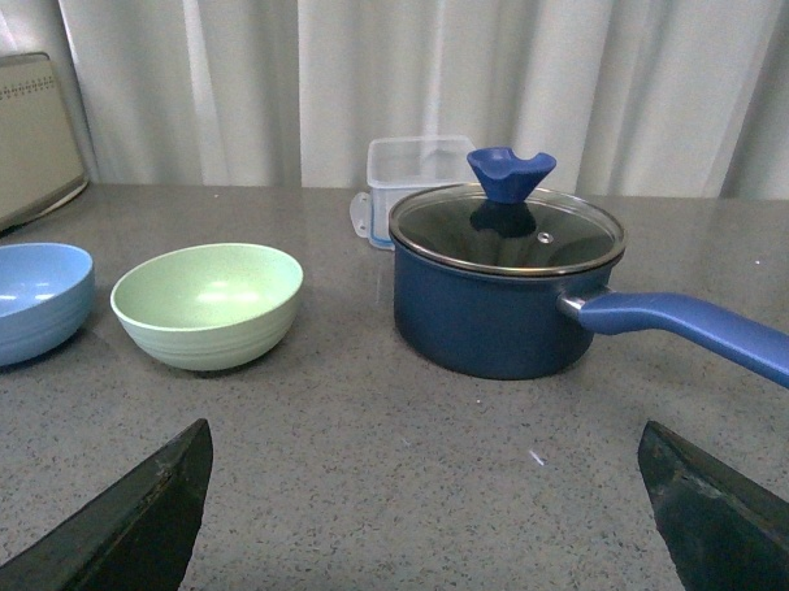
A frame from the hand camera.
Where does the green bowl near (209, 305) sit laterally compared with the fingertips?
Options: right 146 millimeters | left 146 millimeters

left 146 millimeters

What left-right shift would put the TCP in line with the long blue handle near (758, 347)?
Options: right 169 millimeters | left 169 millimeters

right 169 millimeters

Tool tip moves 500 millimeters along its heading. Still short of the green bowl near (209, 305) afterwards?
Options: No | Yes

No

After a 80 millimeters push forward along its pointing axis, is the end effector still shy of the long blue handle near (758, 347)?
Options: No | Yes

Yes

